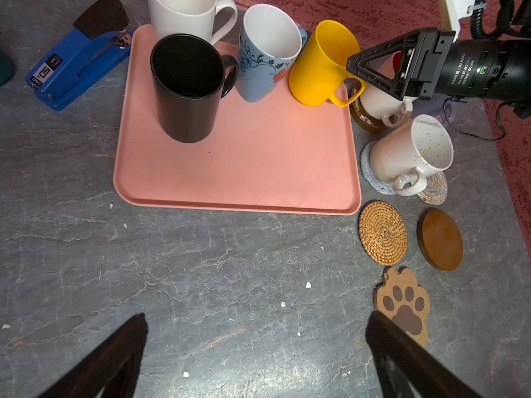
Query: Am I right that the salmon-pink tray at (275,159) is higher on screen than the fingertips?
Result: yes
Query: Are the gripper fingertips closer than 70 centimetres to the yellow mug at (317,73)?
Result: yes
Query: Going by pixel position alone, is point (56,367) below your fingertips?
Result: yes
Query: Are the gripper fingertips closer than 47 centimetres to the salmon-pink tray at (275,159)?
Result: yes
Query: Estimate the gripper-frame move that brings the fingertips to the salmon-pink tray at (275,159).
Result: right: 3.5 centimetres, down: 2.7 centimetres, forward: 29.6 centimetres
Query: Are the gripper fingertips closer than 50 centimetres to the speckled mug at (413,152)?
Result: yes
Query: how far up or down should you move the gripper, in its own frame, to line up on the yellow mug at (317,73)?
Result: up: 9.2 centimetres
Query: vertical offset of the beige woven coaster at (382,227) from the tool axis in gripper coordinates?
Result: down: 13.9 centimetres
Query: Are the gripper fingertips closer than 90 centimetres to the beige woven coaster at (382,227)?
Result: yes
